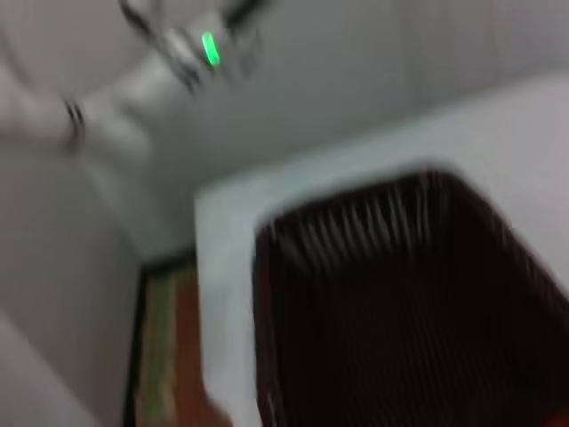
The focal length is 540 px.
The surface at (82, 38) or the surface at (141, 374), farther from camera?
A) the surface at (82, 38) B) the surface at (141, 374)
B)
What's the distance from my viewpoint to the surface at (59, 28)?
A) 2.568 m B) 1.113 m C) 1.690 m
B)
What's the camera depth reading for the surface at (45, 27)?
A) 0.702 m B) 1.110 m
B)
What distance is the surface at (366, 14) from the camera at?
A) 0.569 m B) 0.279 m C) 1.162 m
C)
Looking at this photo, what's the depth of the surface at (91, 55)?
A) 1.148 m B) 2.179 m
A)
So how far is the surface at (366, 14) from the surface at (45, 27)?
A) 0.666 m B) 0.334 m
A)
Depth to the surface at (380, 76), please.
A) 0.776 m B) 1.235 m
B)
